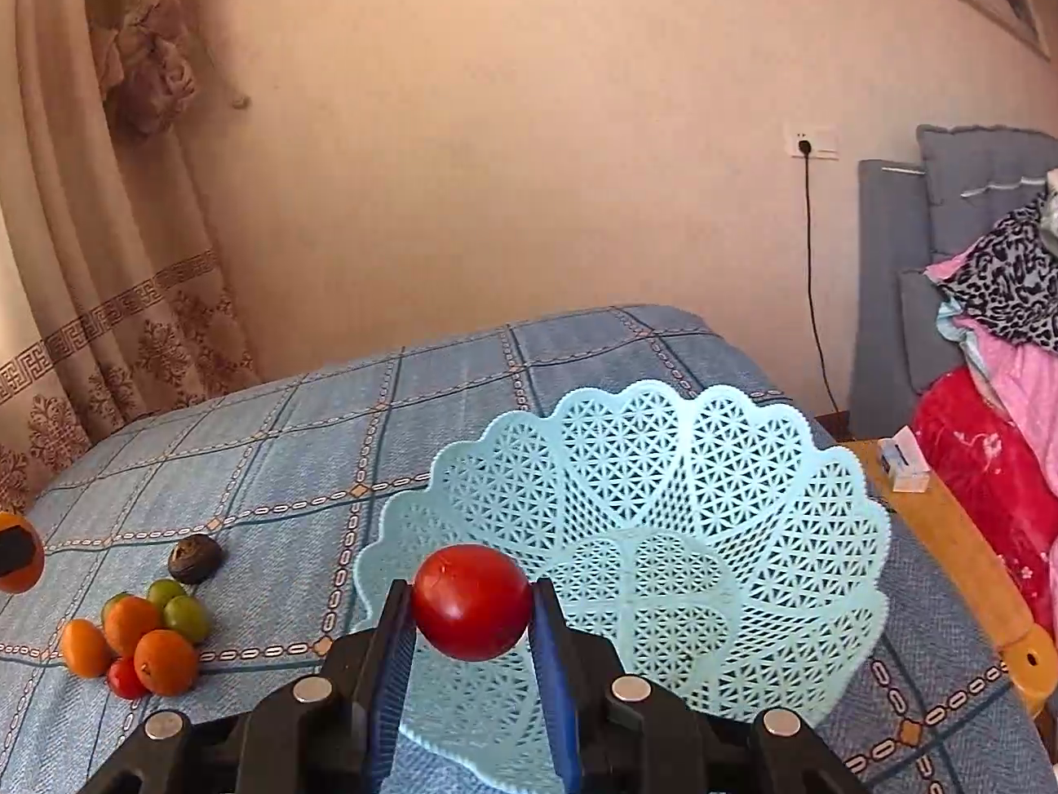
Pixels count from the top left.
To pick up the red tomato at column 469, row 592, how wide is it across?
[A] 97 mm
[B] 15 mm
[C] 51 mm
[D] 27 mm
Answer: [D] 27 mm
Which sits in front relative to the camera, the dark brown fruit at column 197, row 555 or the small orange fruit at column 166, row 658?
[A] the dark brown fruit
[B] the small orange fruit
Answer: [B] the small orange fruit
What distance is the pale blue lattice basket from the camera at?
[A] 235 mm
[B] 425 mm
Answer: [A] 235 mm
